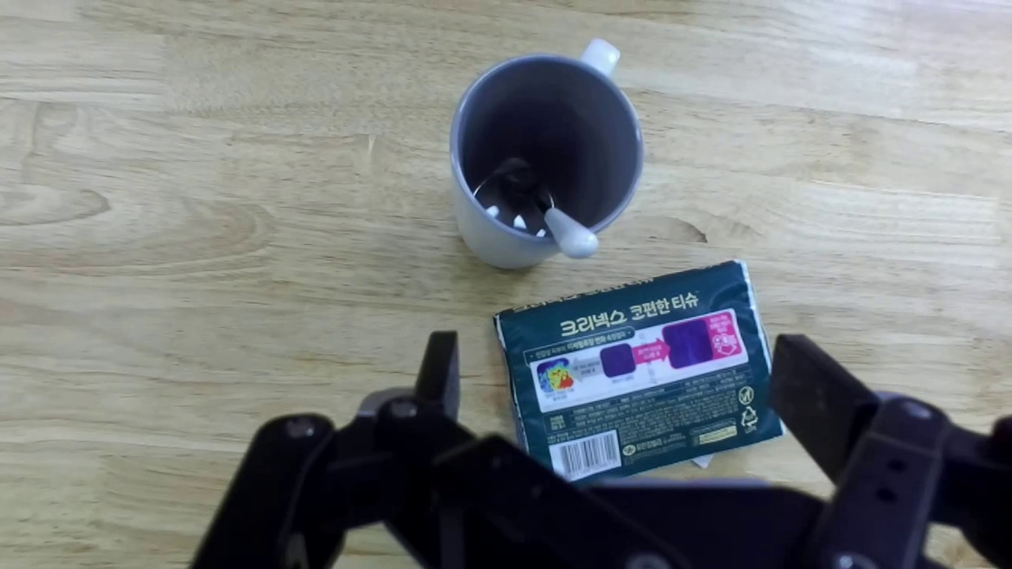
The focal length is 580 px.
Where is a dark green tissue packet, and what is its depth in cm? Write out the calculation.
Location: (632, 379)
Endpoints: (620, 287), (658, 466)
Apparent size = sqrt((658 - 620)^2 + (466 - 287)^2) = 183 px
True size: about 10.8 cm
Distance = focal length * true size / apparent size = 580 * 10.8 / 183 = 34.2 cm
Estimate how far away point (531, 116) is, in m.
0.300
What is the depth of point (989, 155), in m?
0.419
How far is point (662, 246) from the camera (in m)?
0.382
